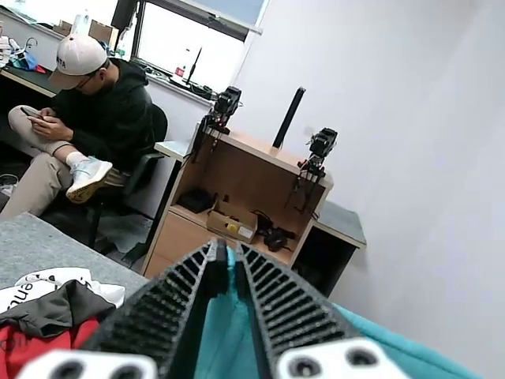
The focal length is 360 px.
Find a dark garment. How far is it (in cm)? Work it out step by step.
Pixel: (109, 121)
Edge pixels: (73, 144), (148, 96)
Size in pixels = √((148 − 73)² + (144 − 96)²) = 89 px
Physical size ≈ 40.8 cm
Distance from the camera = focal length × physical size ÷ size in pixels = 360 × 40.8 ÷ 89 = 165.0 cm
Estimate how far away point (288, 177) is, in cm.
156.2
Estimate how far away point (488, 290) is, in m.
1.181
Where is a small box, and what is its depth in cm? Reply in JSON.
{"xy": [106, 33], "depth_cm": 210.2}
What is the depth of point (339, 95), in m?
1.825
